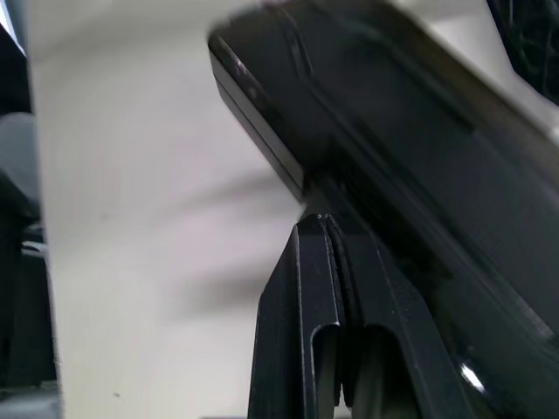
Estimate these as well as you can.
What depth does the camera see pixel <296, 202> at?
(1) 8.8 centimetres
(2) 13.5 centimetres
(2)

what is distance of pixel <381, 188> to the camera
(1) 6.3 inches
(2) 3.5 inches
(2)

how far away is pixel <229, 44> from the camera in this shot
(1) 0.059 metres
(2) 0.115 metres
(2)

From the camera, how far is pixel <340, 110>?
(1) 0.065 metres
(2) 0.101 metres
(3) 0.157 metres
(2)

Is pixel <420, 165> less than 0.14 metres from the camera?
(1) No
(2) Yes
(2)

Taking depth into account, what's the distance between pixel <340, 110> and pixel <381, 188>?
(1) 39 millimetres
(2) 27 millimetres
(2)

